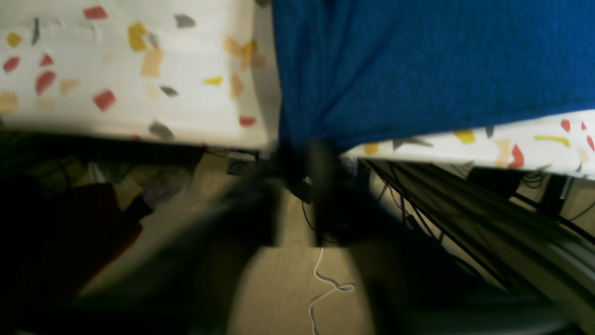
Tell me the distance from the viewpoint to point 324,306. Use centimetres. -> 109.6
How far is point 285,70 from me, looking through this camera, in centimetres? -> 11.5
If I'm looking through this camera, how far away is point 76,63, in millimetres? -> 116
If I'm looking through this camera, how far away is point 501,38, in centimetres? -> 13.0
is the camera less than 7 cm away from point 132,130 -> No
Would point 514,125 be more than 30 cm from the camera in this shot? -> No
